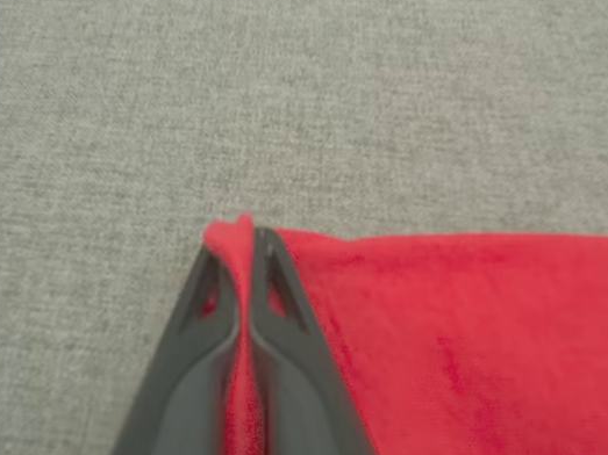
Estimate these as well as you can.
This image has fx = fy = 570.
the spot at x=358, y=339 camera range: 104 mm
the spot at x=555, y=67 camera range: 153 mm
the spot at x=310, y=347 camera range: 80 mm
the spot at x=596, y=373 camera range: 106 mm
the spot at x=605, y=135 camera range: 141 mm
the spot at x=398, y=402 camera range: 99 mm
